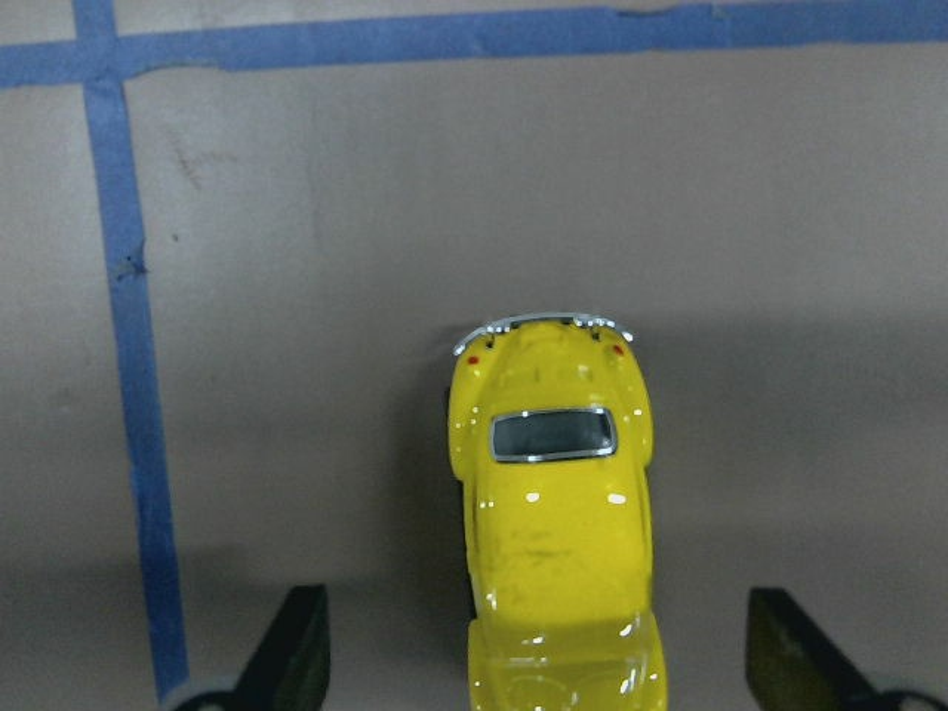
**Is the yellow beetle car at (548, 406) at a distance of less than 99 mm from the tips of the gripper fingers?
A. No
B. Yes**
B

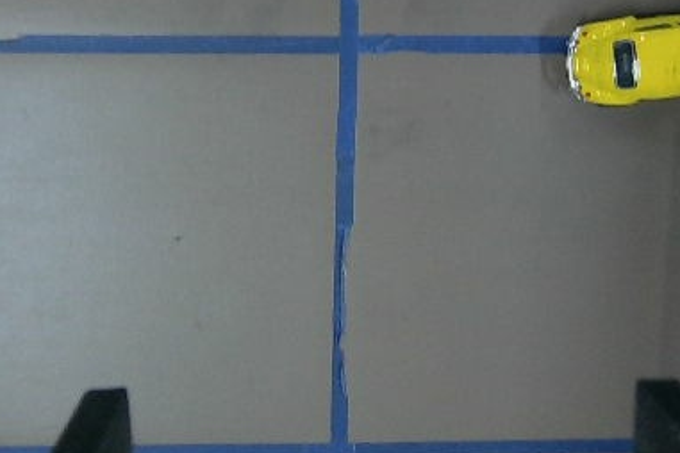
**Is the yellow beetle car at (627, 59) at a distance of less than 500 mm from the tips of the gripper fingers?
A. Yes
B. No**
A

